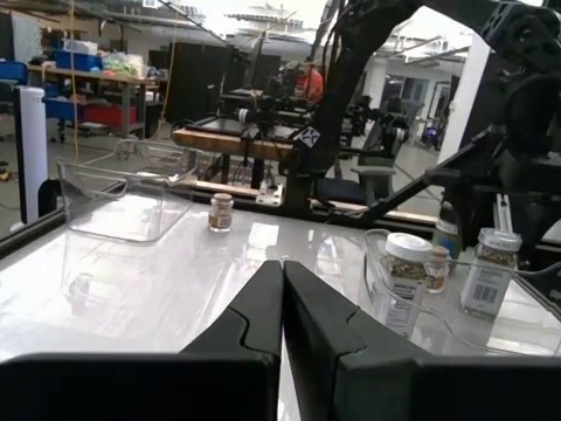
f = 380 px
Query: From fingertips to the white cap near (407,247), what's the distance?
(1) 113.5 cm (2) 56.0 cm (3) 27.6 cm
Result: 3
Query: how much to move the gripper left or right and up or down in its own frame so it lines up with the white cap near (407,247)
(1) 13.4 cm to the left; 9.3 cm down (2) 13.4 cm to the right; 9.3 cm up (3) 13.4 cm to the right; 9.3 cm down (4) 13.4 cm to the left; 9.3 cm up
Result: 3
